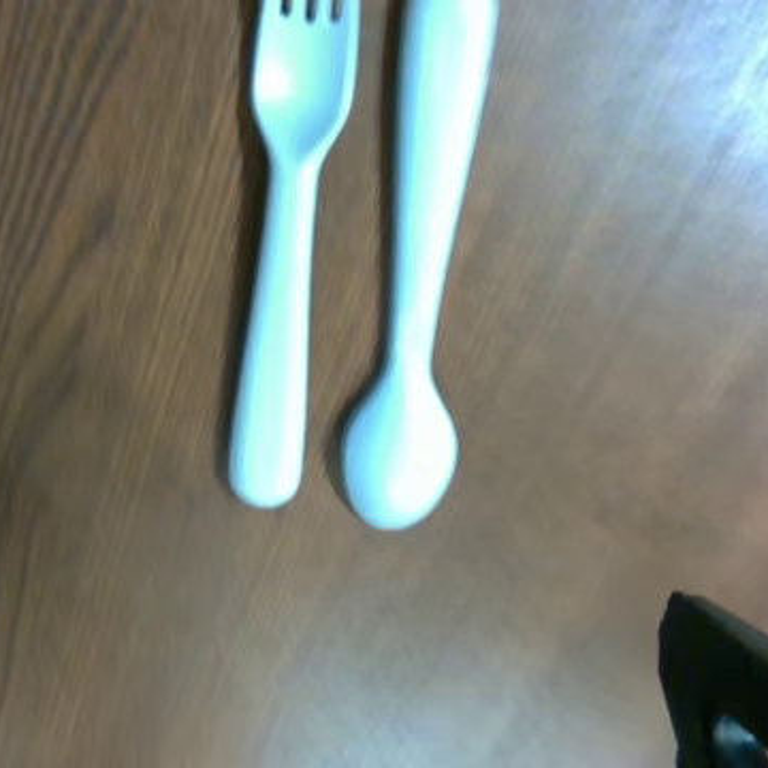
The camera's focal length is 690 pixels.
### With 5 centimeters more along my pointing direction, would I still be short of the white spoon near (404, 436)?
yes

### Next target the white fork near (308, 35): what gripper-frame move gets the fingertips there in centimeters?
right 0.4, up 7.8, forward 11.9

### Side offset from my fingertips to the white spoon near (404, 436) in centimeters?
right 3.3

